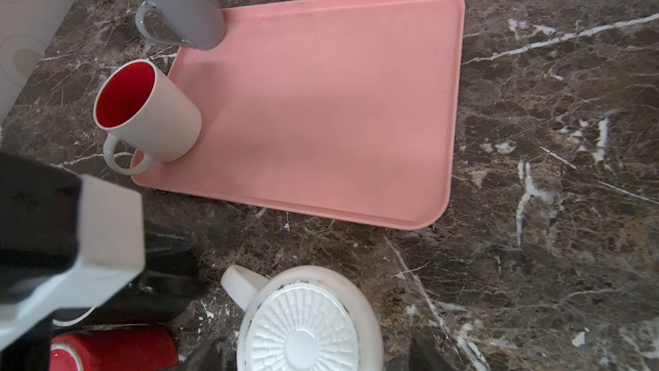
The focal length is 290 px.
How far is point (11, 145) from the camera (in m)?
0.492
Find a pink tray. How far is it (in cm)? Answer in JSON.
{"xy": [323, 91], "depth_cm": 33.4}
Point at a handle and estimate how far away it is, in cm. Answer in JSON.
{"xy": [241, 282], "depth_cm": 19.6}
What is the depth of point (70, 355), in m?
0.216
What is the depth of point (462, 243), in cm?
24.3
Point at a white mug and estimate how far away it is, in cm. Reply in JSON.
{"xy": [309, 343], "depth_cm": 17.0}
